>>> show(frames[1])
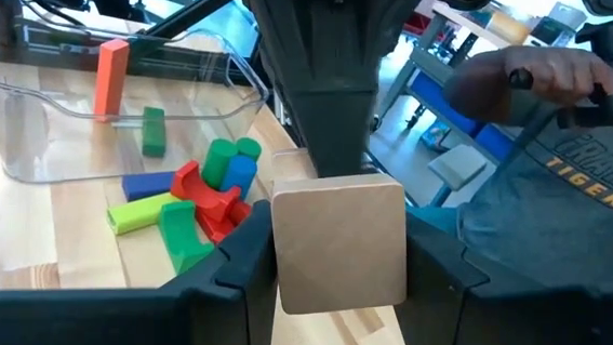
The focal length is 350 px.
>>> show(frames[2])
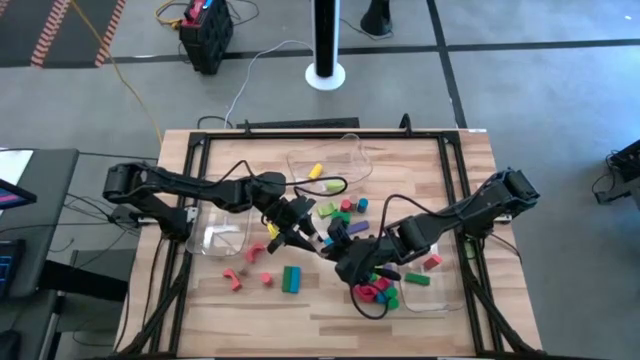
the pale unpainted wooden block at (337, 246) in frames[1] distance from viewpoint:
3.1 in
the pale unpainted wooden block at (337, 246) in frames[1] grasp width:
1.2 in
